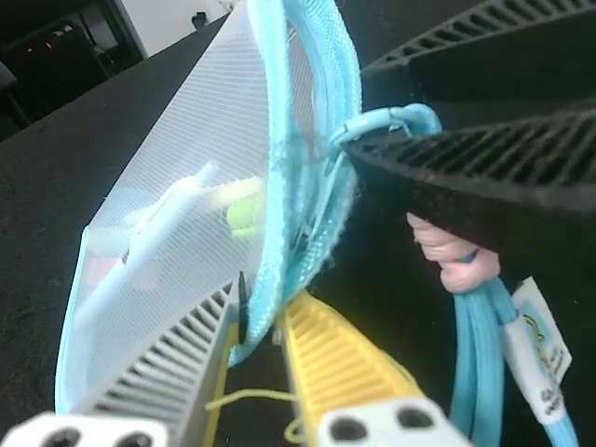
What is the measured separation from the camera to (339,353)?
0.270 feet

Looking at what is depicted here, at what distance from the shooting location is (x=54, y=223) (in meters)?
0.392

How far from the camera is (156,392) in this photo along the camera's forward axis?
0.248ft

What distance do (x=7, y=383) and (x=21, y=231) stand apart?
0.162 m

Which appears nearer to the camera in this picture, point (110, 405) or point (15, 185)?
point (110, 405)

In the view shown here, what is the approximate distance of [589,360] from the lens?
21.1 centimetres

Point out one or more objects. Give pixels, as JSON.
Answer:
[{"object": "white pen", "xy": [177, 200]}]

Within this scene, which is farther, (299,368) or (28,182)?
(28,182)

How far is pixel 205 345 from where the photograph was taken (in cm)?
8.8

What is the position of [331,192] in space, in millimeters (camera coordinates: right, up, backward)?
(9, 9, -116)

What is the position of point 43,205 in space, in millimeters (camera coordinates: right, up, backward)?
(-250, 18, -415)

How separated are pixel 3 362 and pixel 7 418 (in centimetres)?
4.6

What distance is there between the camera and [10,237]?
392 mm

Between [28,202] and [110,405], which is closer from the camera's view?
[110,405]

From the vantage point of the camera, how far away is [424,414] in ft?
0.223

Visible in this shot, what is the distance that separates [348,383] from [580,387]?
188mm

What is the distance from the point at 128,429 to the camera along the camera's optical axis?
0.063m
